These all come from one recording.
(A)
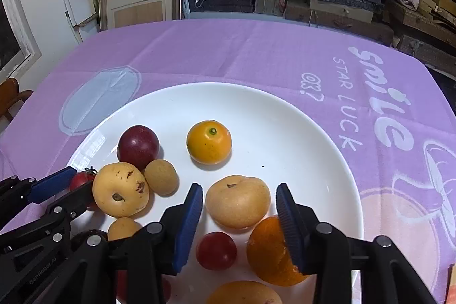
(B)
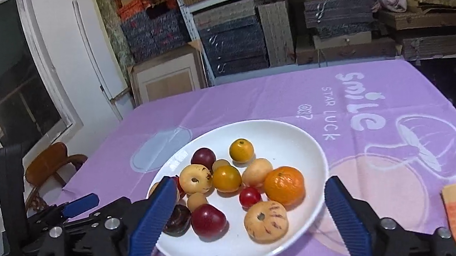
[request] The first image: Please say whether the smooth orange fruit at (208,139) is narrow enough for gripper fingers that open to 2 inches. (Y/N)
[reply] Y
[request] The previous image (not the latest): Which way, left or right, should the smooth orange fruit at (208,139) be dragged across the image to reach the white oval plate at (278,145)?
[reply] right
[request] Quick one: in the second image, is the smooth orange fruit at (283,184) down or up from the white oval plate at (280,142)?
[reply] down
